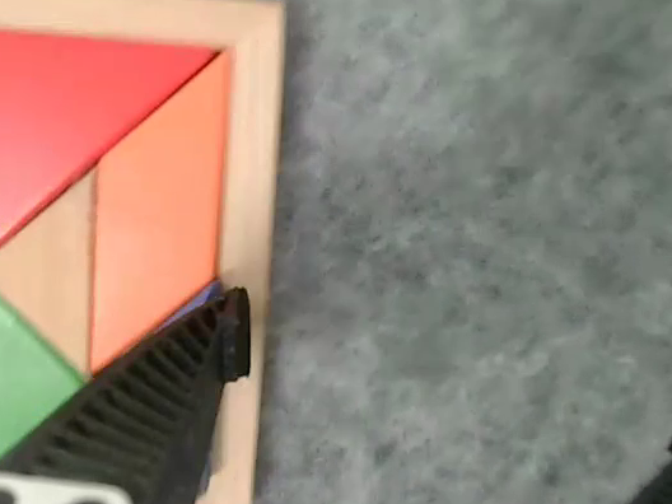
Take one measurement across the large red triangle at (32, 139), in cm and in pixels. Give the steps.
Physical size ≈ 3.7 cm
Edges: (27, 218), (41, 34)
Size in the image = √((41 − 27)² + (218 − 34)²) = 185 px
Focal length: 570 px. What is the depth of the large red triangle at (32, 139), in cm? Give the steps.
Distance = focal length × physical size / size in the image = 570 × 3.7 / 185 = 11.4 cm
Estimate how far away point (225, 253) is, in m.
0.121
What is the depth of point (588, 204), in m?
0.130
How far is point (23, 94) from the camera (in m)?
0.116
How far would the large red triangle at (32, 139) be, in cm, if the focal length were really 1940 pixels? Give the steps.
Distance = focal length × physical size / size in the image = 1940 × 3.7 / 185 = 38.8 cm
